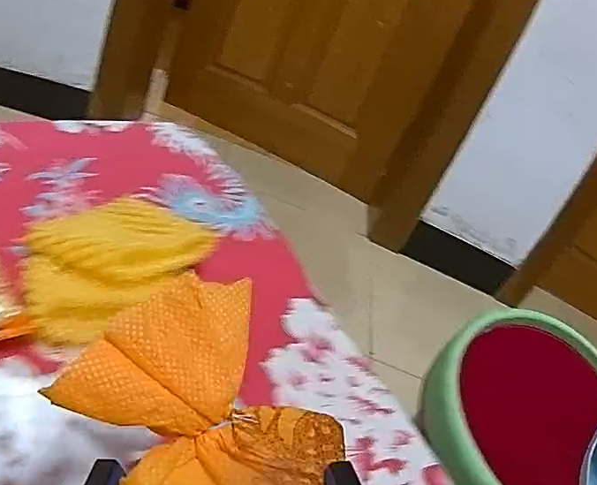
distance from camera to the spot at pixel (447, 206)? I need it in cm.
Depth: 149.5cm.
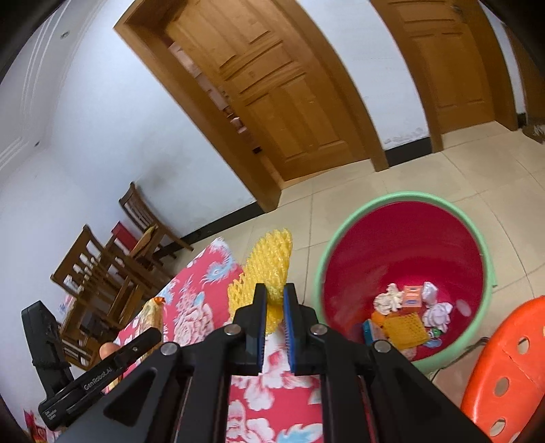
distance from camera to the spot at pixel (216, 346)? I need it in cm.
Depth: 7.0cm.
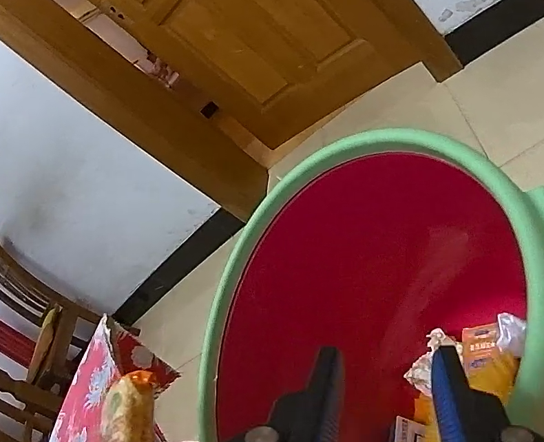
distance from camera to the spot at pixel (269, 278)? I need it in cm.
Depth: 31.7cm.
